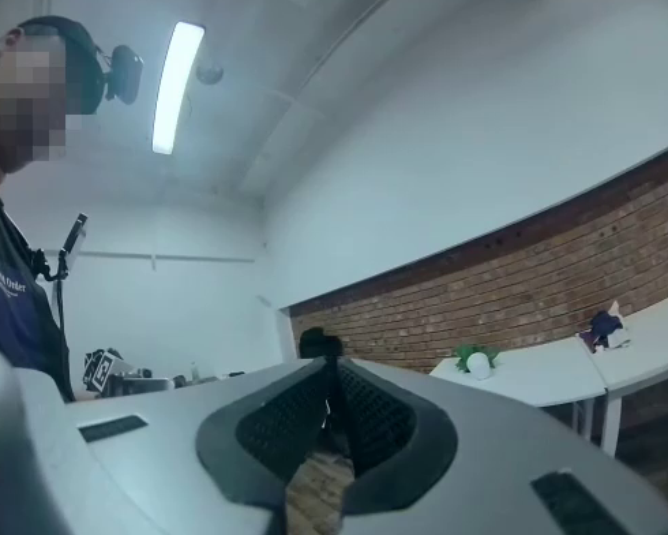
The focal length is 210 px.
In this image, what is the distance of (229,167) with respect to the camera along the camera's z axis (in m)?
2.326

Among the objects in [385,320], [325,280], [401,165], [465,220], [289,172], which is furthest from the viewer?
[289,172]

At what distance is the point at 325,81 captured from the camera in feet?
4.937

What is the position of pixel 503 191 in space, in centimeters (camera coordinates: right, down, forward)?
(92.7, -40.5, 90.4)

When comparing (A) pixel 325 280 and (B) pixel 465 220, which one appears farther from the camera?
(A) pixel 325 280

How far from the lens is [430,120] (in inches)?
46.52

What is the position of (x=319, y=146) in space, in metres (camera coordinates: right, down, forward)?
(-0.154, -1.331, 2.069)

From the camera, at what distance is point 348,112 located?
174.5 cm

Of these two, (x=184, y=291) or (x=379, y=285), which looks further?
(x=184, y=291)

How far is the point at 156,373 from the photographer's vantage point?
5.285 ft

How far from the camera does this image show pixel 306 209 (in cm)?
222.6

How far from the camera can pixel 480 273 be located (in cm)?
113.2

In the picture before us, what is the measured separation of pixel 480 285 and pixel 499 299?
0.142m

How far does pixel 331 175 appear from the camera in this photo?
1.919 meters

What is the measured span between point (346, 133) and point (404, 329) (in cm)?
183.5

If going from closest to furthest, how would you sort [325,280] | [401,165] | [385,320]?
[401,165], [385,320], [325,280]

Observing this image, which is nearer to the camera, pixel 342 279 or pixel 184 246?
pixel 342 279

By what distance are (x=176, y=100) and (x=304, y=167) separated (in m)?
1.485

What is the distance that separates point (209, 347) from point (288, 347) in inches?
38.96

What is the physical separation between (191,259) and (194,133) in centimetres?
146.7

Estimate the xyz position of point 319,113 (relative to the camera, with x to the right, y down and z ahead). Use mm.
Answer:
(-140, -1567, 1806)

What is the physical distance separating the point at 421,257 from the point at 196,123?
2461 millimetres

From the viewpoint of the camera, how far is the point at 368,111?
1.565 metres
